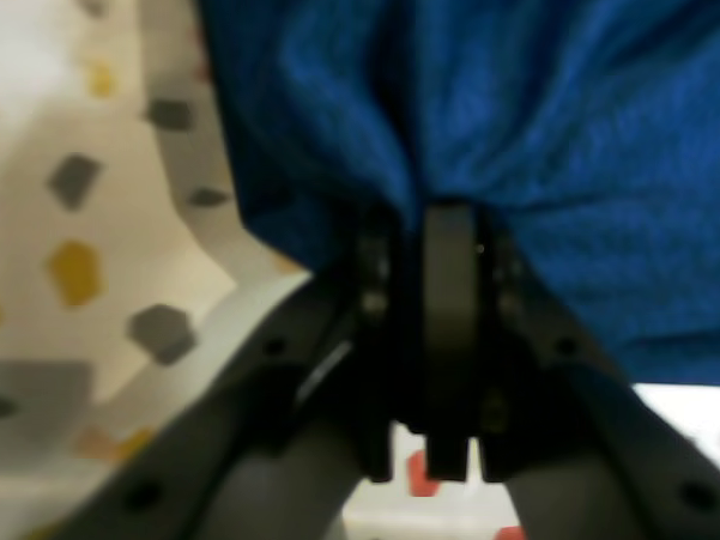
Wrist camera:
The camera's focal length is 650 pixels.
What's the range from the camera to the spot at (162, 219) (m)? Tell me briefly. 0.157 m.
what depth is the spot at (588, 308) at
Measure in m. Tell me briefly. About 0.137 m.
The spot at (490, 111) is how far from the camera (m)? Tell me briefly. Looks like 0.121 m.
